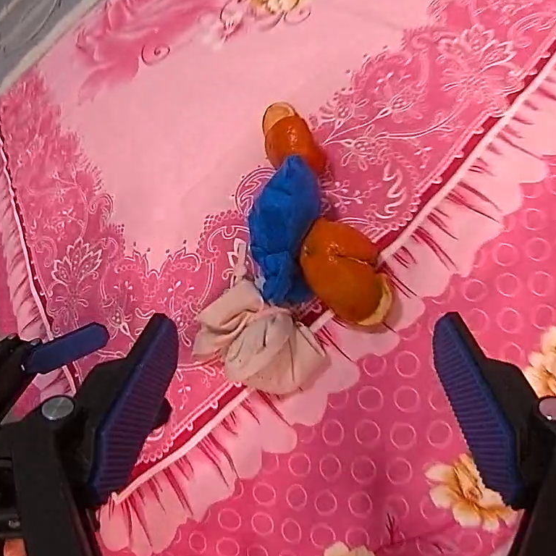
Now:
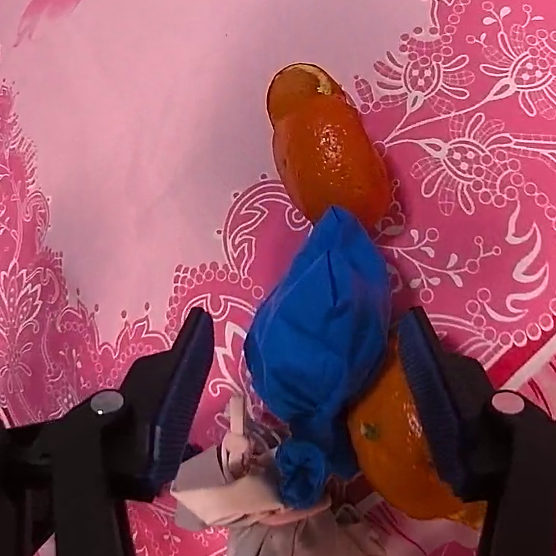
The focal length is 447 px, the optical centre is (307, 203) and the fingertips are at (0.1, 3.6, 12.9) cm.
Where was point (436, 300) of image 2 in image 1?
[348, 211]
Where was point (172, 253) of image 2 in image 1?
[204, 210]
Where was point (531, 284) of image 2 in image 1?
[397, 198]
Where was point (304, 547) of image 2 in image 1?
[272, 326]
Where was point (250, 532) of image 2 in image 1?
[242, 328]
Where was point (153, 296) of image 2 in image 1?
[189, 235]
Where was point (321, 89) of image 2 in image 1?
[289, 114]
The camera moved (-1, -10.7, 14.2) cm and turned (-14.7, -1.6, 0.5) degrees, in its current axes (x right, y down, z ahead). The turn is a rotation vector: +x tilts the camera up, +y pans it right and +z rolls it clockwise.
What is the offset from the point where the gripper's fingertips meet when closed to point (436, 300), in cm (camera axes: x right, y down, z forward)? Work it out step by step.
Match in image 1: (348, 211)
Lens distortion: small
With the camera's turn undone = (348, 211) rotated by (14.7, 1.6, -0.5) degrees = (362, 94)
Shift in y = 94 − 300 = -206 px
Pixels from centre = 94 − 203 = -109 px
Depth = (focal length × move down − pixels from centre × move ahead) ÷ shift = (447 × (-10.7) − (-109) × 14.2) ÷ (-206) = (-4782.9 − (-1547.8)) ÷ (-206) = -3235.1 ÷ (-206) = 15.7 cm
Right of the camera ≈ 4.8 cm
Down from the camera ≈ 3.6 cm
From the fingertips = (right, down, depth) − fingertips = (4.8, 3.6, 15.7) − (0.1, 3.6, 12.9) = (4.7, 0.0, 2.8) cm
Between the fingers? no
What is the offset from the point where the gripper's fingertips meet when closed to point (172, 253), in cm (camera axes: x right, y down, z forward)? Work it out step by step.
Match in image 1: (204, 210)
Lens distortion: small
With the camera's turn undone = (204, 210) rotated by (14.7, 1.6, -0.5) degrees = (214, 94)
Shift in y = 94 − 253 = -159 px
Pixels from centre = 94 − 203 = -109 px
Depth = (focal length × move down − pixels from centre × move ahead) ÷ shift = (447 × (-10.7) − (-109) × 14.2) ÷ (-159) = (-4782.9 − (-1547.8)) ÷ (-159) = -3235.1 ÷ (-159) = 20.3 cm
Right of the camera ≈ -6.4 cm
Down from the camera ≈ 2.4 cm
From the fingertips = (right, down, depth) − fingertips = (-6.4, 2.4, 20.3) − (0.1, 3.6, 12.9) = (-6.5, -1.2, 7.4) cm
Between the fingers? no
